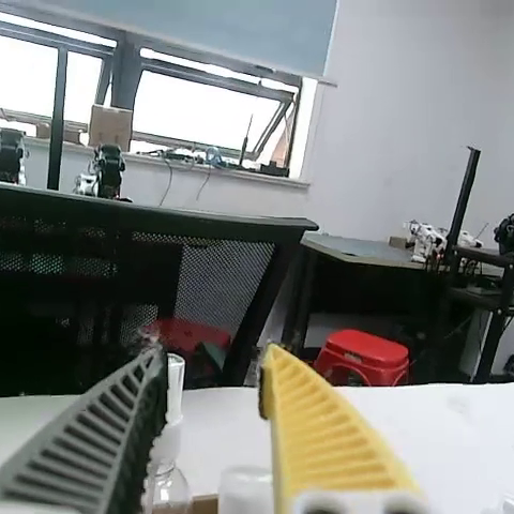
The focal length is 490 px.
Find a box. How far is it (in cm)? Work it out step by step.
Pixel: (109, 123)
Endpoints: (89, 124), (131, 131)
Size in pixels = √((131 − 89)² + (131 − 124)²) = 43 px
True size ≈ 15.6 cm
Distance = focal length × true size / size in pixels = 490 × 15.6 / 43 = 177.8 cm
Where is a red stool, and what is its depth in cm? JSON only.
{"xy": [357, 358], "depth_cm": 158.8}
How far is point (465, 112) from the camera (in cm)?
232.9
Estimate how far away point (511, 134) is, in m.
2.388
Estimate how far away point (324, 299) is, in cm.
210.9
